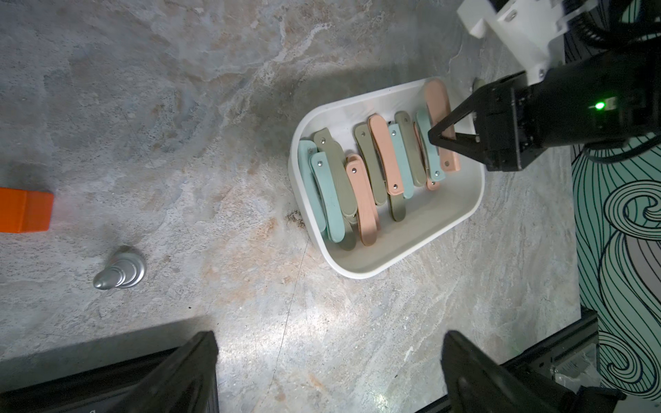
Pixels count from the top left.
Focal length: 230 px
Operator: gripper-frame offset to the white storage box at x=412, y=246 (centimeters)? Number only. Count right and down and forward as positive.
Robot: [9.3, 5.8, 14.5]
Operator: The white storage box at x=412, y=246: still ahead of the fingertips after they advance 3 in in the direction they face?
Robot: yes
